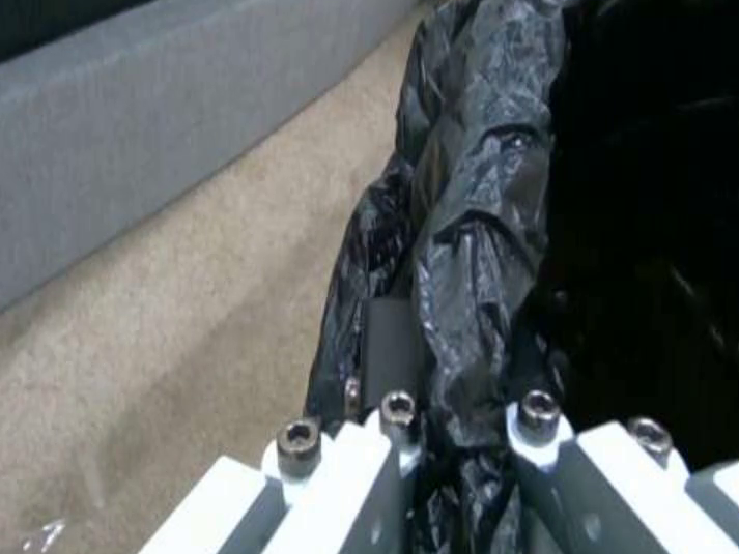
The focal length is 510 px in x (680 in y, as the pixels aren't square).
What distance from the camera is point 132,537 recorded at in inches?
16.75

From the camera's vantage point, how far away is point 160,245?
0.594m

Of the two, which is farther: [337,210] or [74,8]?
[337,210]

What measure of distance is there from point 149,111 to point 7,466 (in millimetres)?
281

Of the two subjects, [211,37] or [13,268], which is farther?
[211,37]

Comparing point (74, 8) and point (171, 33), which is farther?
point (171, 33)

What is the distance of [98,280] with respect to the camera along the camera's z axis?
0.549 m

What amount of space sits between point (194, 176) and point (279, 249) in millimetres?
125

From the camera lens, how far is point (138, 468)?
1.493 feet

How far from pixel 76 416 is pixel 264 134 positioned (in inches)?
15.04

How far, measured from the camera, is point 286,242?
2.121 ft

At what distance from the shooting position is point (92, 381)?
0.489 m

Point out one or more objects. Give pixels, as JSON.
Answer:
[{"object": "black bag", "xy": [472, 228]}]

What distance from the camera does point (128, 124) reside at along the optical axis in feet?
1.712

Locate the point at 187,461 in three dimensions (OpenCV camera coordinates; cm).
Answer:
(-16.7, 12.7, 46.9)

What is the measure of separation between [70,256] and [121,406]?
13.9cm

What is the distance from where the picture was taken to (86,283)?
21.35 inches

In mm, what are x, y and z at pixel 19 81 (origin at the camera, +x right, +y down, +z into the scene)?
(-284, -119, 419)
